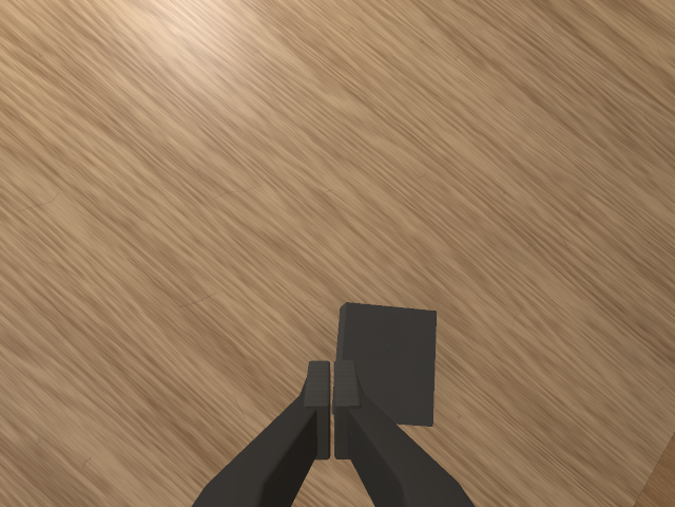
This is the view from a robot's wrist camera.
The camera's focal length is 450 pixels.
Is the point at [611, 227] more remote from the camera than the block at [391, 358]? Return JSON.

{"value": true}

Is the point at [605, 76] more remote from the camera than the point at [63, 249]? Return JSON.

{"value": true}

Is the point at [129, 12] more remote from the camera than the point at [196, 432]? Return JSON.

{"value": true}

